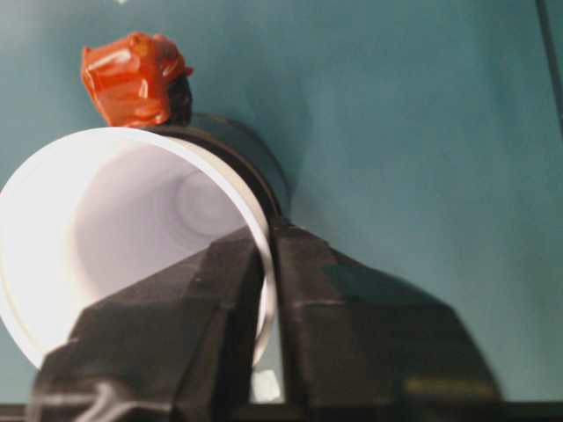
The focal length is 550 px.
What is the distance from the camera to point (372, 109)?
8.47 inches

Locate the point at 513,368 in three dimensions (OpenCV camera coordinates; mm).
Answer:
(100, 60, 247)

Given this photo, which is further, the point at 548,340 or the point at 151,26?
the point at 548,340

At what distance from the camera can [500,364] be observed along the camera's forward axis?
247 mm

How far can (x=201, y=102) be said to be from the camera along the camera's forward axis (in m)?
0.216

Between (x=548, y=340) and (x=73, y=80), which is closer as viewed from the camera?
(x=73, y=80)

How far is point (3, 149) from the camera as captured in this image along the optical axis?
0.223m

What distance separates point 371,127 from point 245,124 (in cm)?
5.0

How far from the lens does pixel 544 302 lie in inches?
9.35

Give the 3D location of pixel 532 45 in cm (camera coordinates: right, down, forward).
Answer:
(9.1, -7.3, 20.6)

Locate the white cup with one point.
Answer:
(106, 229)

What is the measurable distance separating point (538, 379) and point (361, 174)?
0.414 ft

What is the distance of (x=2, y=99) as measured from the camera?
0.713 feet

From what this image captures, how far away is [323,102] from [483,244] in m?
0.089

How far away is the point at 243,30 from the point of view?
0.208 m

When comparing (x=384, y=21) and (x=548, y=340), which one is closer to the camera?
(x=384, y=21)

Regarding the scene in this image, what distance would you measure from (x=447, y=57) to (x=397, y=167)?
46 mm

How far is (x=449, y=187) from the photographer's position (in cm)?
22.4
